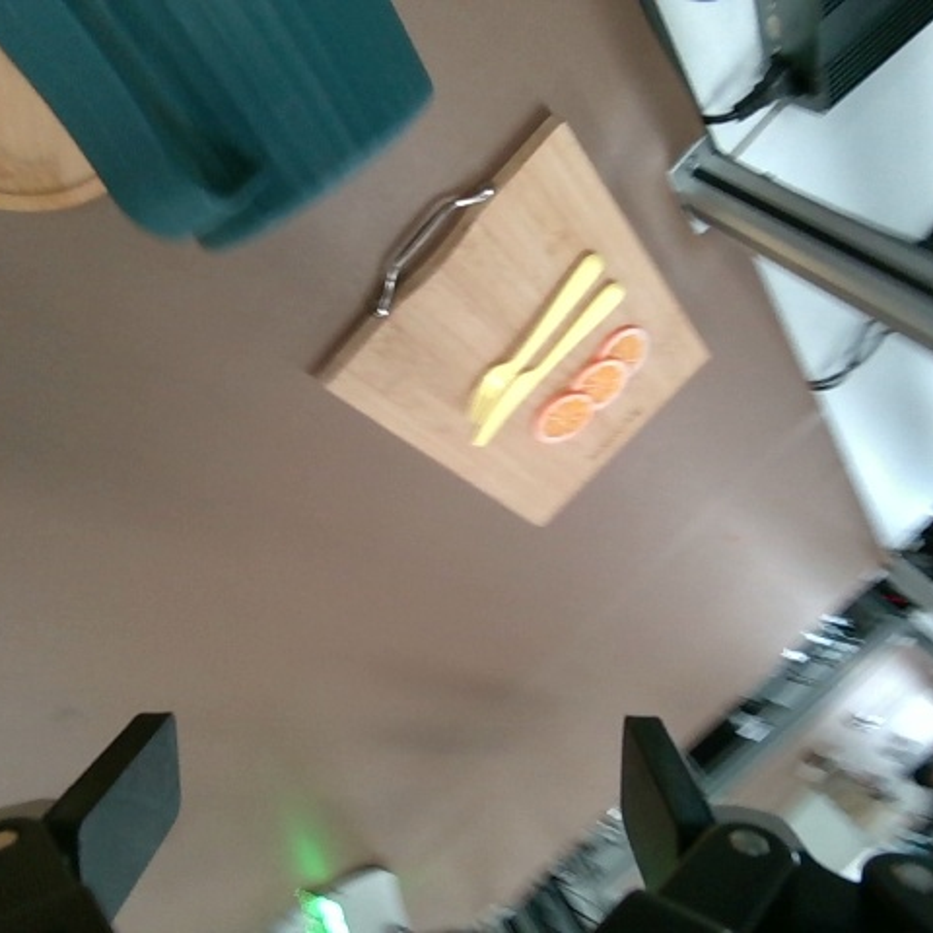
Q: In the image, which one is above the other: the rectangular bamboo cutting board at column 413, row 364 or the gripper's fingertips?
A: The rectangular bamboo cutting board at column 413, row 364
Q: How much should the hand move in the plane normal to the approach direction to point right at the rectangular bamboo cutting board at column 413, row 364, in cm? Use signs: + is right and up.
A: (-1.6, 10.9)
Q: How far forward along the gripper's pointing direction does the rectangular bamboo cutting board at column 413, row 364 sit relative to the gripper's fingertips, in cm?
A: 40.4
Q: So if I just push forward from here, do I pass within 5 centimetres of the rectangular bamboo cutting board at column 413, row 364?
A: No
